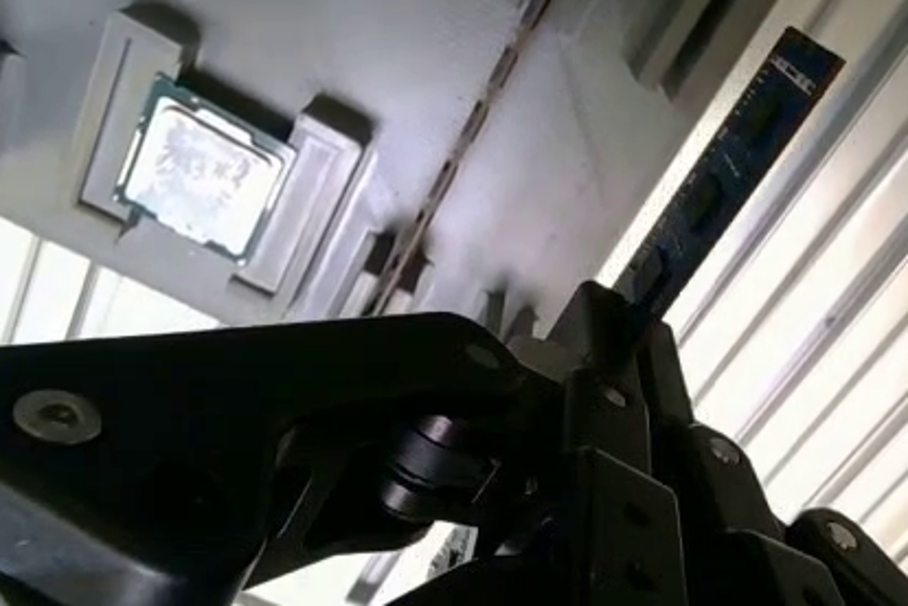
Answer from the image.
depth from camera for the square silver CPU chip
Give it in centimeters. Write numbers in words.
twenty-two centimetres
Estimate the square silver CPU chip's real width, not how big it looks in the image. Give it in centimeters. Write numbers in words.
four centimetres
